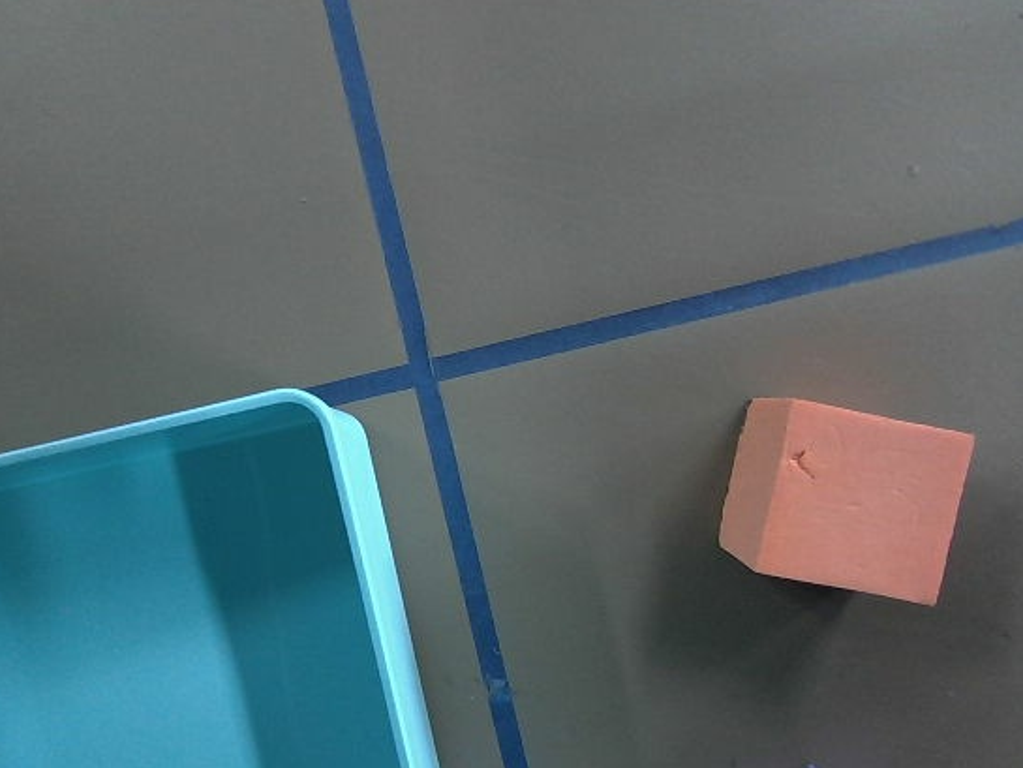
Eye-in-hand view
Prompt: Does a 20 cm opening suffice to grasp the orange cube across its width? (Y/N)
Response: Y.

